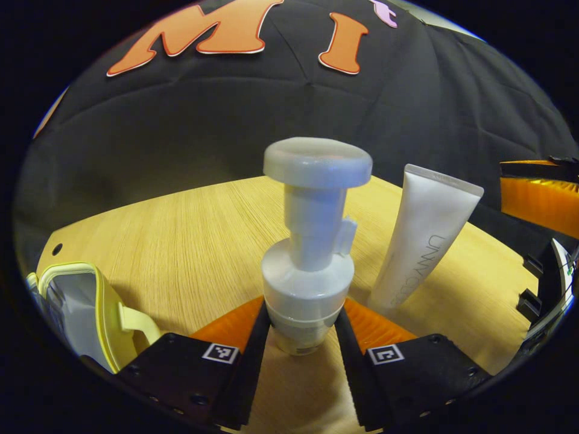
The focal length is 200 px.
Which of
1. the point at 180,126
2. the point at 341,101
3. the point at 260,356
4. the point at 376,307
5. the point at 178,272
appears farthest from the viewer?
the point at 341,101

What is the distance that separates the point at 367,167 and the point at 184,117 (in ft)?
1.432

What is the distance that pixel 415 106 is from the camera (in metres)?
0.510

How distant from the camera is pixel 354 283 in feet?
0.727

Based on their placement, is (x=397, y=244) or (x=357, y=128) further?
(x=357, y=128)

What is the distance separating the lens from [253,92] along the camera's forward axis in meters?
0.358

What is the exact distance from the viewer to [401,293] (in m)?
0.146

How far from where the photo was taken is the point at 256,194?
0.437 metres

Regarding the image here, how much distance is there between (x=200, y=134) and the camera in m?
0.370

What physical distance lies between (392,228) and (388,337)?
30.2cm

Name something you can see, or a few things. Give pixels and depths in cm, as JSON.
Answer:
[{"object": "bench", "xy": [189, 229], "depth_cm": 31.5}, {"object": "white tube", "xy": [427, 241], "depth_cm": 11.3}, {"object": "white pump bottle", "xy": [309, 253], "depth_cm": 8.0}]

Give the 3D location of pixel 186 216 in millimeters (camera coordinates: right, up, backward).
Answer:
(-211, 3, -351)

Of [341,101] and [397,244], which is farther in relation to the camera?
[341,101]

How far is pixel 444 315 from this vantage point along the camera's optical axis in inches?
6.07

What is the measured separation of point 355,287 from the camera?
215 mm

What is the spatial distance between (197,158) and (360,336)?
18.97 inches

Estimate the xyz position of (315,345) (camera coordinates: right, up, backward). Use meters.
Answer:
(0.019, -0.117, -0.120)

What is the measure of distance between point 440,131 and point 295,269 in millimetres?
771
